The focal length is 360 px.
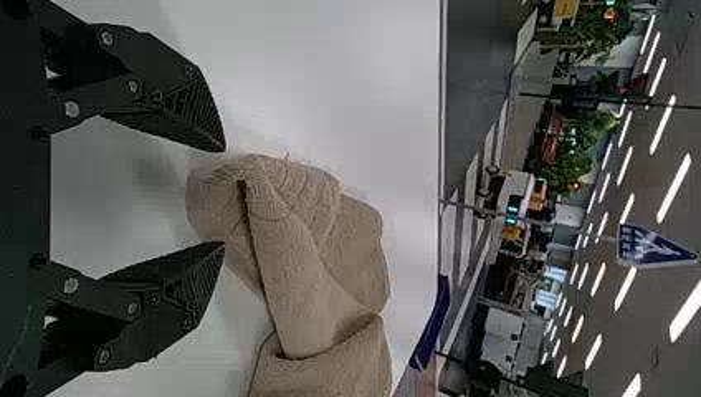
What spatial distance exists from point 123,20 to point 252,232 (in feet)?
0.430

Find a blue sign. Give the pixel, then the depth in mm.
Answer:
(648,245), 2746 mm

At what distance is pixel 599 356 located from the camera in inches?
276.26

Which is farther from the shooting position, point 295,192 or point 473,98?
point 473,98

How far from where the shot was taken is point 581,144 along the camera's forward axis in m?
10.056

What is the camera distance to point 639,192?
7.123 m

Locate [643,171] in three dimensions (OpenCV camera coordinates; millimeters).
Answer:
(5936, -522, 7173)

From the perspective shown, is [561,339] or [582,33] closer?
[582,33]

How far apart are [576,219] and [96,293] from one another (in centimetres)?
1216.6

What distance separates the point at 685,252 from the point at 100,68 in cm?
364.6

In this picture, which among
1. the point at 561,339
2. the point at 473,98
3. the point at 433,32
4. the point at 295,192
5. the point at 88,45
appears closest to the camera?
the point at 88,45

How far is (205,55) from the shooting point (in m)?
0.198

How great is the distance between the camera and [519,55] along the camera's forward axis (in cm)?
616.1

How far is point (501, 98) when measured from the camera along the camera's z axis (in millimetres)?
5500

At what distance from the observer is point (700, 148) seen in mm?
4990

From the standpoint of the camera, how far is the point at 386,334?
22.66 inches

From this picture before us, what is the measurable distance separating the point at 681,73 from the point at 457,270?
19.666 ft

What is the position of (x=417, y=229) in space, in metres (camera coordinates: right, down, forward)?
(0.110, 0.053, 0.592)
